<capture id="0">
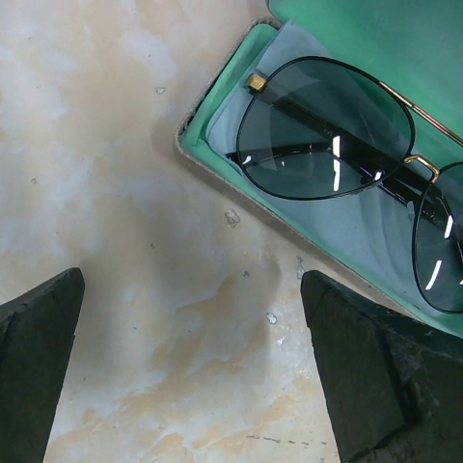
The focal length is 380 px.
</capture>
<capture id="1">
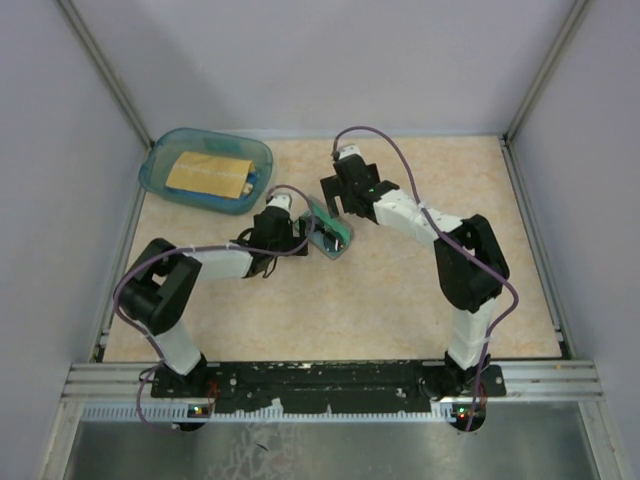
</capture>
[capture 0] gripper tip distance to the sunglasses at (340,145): 79 mm
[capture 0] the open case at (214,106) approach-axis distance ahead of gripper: 53 mm
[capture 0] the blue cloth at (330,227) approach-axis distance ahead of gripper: 25 mm
